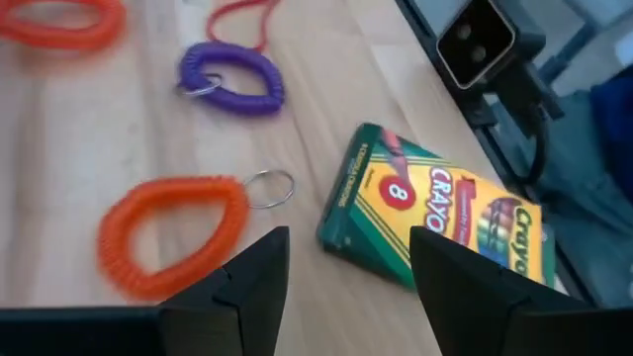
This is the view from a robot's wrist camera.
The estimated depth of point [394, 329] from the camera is 134 mm.
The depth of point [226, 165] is 148 mm.
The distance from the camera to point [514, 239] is 152 mm.
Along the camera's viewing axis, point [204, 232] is 132 mm out.
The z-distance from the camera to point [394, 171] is 153 mm.
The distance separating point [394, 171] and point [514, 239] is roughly 66 mm.
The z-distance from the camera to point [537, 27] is 174 mm.
